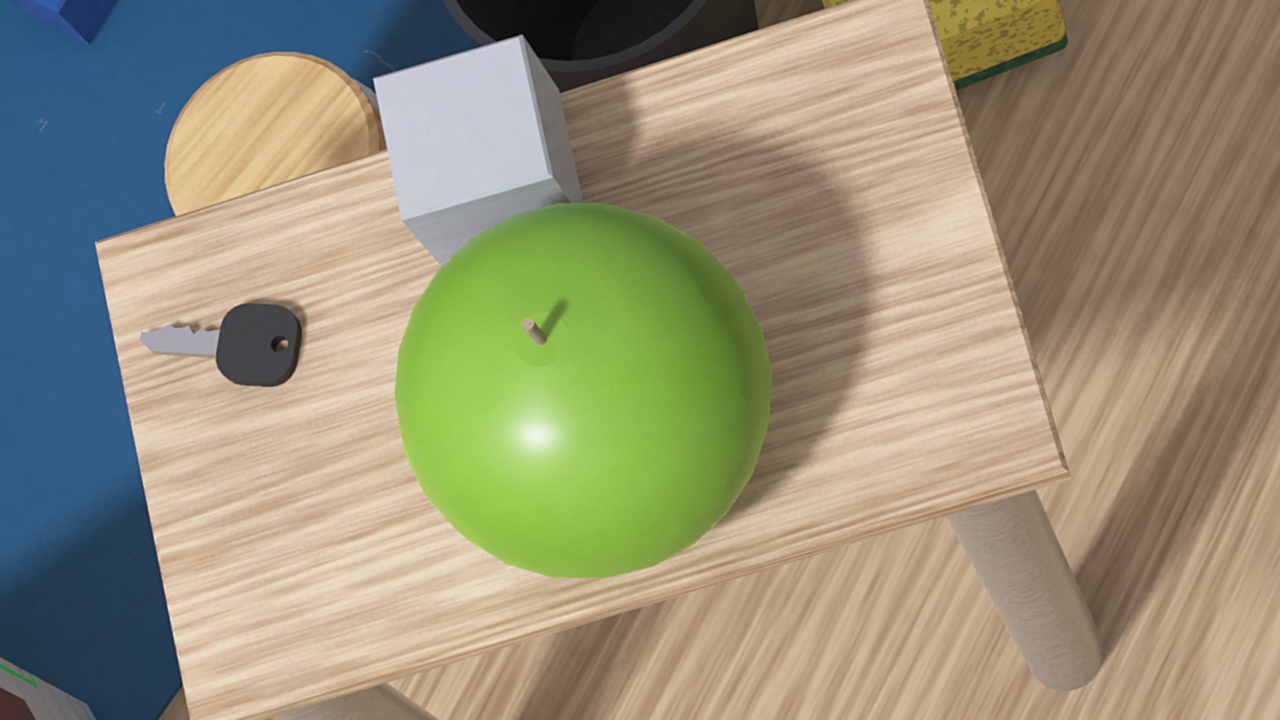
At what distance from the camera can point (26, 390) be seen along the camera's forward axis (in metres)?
1.006

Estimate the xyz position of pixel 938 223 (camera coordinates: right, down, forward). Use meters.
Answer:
(0.064, -0.029, 0.744)

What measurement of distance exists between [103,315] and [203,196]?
0.127 metres

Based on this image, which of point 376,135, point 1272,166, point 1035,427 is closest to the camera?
point 1035,427

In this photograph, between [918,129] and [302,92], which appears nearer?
[918,129]

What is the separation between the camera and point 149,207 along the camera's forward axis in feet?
3.329

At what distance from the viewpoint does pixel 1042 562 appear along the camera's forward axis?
79.8 centimetres

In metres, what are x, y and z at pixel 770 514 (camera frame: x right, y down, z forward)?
(0.028, 0.033, 0.733)

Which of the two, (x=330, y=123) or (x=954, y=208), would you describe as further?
(x=330, y=123)

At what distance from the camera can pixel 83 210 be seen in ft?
3.343

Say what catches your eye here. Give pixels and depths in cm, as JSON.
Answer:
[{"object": "cube", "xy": [475, 142], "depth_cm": 73.6}]

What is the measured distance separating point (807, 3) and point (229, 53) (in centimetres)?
17.3

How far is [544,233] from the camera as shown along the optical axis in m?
0.693

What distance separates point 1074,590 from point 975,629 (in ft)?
0.273

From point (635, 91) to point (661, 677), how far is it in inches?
8.89

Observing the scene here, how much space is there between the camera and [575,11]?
0.991 m

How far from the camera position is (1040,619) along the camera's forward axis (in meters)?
0.838

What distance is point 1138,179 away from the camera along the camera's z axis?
0.953 meters
